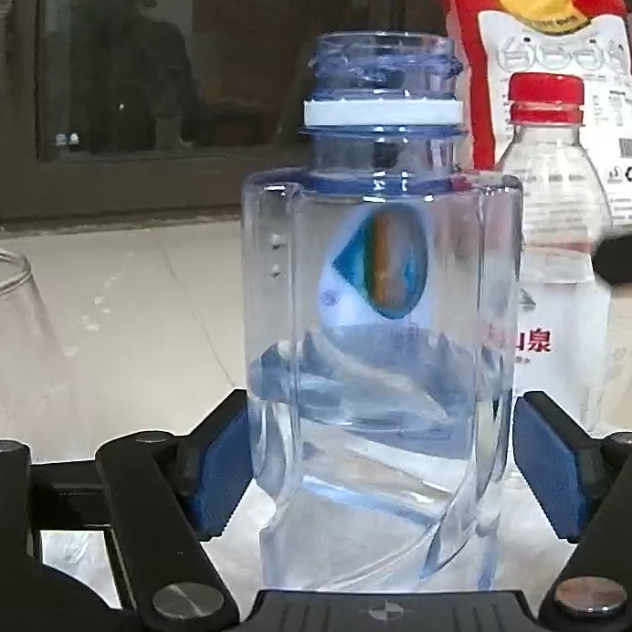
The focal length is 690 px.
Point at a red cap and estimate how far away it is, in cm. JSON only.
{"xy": [548, 99], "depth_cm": 26.8}
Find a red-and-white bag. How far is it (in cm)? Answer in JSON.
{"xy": [528, 4], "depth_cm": 78.5}
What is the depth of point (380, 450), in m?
0.121
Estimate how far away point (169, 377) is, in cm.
41.1
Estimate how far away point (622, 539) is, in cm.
7.2
